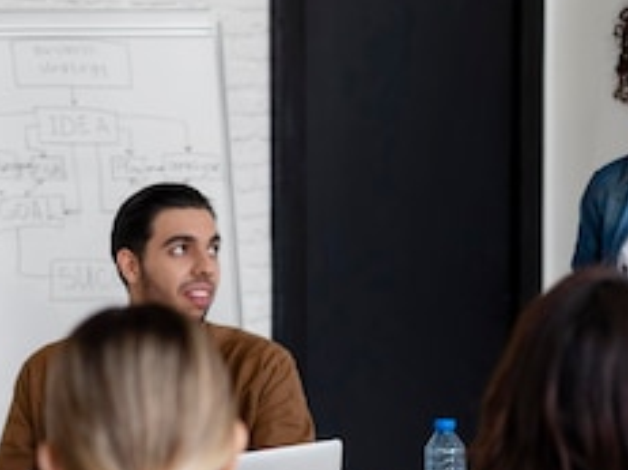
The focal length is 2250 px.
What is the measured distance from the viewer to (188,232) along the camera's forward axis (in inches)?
158

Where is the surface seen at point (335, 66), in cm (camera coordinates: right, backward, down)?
(6, -595, -44)

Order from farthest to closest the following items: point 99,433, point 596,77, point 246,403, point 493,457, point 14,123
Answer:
point 596,77 > point 14,123 > point 246,403 > point 493,457 > point 99,433

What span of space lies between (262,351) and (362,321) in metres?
2.11

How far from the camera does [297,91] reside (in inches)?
230

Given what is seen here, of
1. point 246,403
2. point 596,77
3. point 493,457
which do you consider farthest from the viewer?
point 596,77

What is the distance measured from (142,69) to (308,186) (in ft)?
2.24

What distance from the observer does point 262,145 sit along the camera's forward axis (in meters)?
5.75

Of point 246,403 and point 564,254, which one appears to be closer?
point 246,403

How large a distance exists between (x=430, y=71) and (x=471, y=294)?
2.10 feet

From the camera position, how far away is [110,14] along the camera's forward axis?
17.5ft

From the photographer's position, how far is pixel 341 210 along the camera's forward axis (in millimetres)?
5970

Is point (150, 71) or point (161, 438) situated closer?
point (161, 438)

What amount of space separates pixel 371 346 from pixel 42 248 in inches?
48.3

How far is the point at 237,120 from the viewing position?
569 centimetres

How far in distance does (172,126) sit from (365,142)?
30.7 inches

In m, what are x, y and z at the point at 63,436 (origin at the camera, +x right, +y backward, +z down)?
(-0.18, -1.62, 0.15)

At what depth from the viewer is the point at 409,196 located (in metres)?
6.14

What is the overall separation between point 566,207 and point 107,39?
1.69m

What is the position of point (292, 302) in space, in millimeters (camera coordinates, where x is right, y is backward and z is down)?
(-56, -5819, 176)

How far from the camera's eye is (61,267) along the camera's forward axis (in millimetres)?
5168

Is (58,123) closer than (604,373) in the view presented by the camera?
No

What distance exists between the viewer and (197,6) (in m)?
5.62
